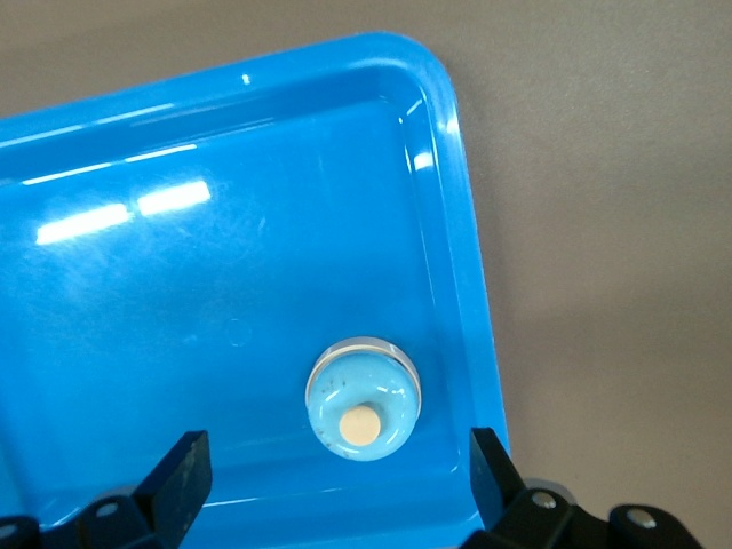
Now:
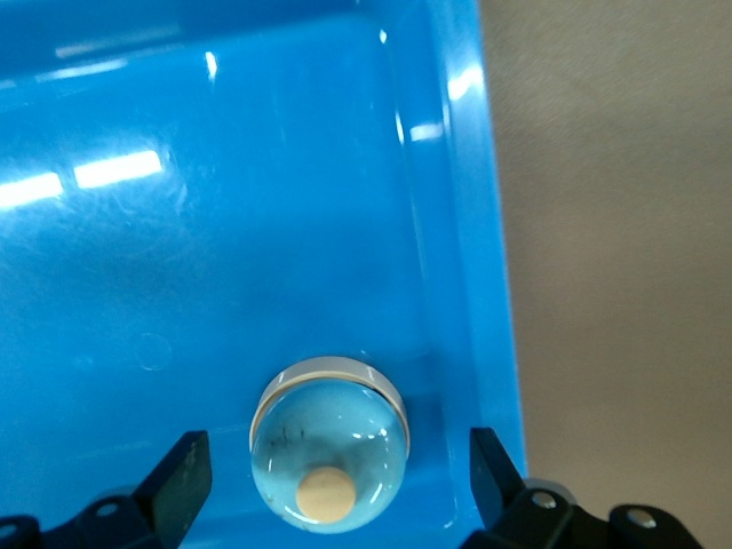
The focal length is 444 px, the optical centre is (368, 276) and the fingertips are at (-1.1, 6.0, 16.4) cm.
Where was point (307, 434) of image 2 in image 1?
[347, 384]
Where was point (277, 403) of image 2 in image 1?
[326, 366]
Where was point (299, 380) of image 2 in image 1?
[341, 351]
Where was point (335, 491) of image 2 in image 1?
[366, 422]
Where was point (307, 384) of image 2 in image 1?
[347, 354]
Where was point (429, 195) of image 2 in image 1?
[431, 218]
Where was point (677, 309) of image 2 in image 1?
[624, 303]
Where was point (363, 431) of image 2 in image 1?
[386, 386]
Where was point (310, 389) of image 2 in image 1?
[349, 357]
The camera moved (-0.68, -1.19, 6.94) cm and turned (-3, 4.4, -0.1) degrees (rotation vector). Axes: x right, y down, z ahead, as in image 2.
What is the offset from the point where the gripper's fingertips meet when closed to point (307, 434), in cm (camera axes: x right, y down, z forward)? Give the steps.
In image 1: (347, 384)
Lens distortion: small
Without the rotation = (347, 384) rotated by (3, -4.4, 0.1) degrees = (313, 360)
Shift in y = 360 - 434 = -74 px
Pixels from centre = 360 - 276 = 84 px
Depth = (focal length · move down - pixels from centre · move ahead) / shift = (444 · (-1.19) - 84 · 6.94) / (-74) = (-528.36 - 582.96) / (-74) = -1111.32 / (-74) = 15.0 cm
Right of the camera = (x - centre x) · depth / focal length = (307 - 368) · 15.0 / 444 = -2.1 cm
Down from the camera = (y - centre y) · depth / focal length = (434 - 276) · 15.0 / 444 = 5.3 cm
From the fingertips = (right, down, depth) - fingertips = (-2.1, 5.3, 15.0) - (-1.1, 6.0, 16.4) = (-1.0, -0.7, -1.4) cm
Between the fingers? yes
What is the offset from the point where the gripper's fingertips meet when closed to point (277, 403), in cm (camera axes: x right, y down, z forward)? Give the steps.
In image 1: (326, 366)
Lens distortion: small
Without the rotation = (326, 366) rotated by (3, -4.4, 0.1) degrees = (292, 343)
Shift in y = 343 - 403 = -60 px
Pixels from centre = 343 - 276 = 67 px
Depth = (focal length · move down - pixels from centre · move ahead) / shift = (444 · (-1.19) - 67 · 6.94) / (-60) = (-528.36 - 464.98) / (-60) = -993.34 / (-60) = 16.6 cm
Right of the camera = (x - centre x) · depth / focal length = (277 - 368) · 16.6 / 444 = -3.4 cm
Down from the camera = (y - centre y) · depth / focal length = (403 - 276) · 16.6 / 444 = 4.7 cm
From the fingertips = (right, down, depth) - fingertips = (-3.4, 4.7, 16.6) - (-1.1, 6.0, 16.4) = (-2.3, -1.3, 0.2) cm
Between the fingers? maybe
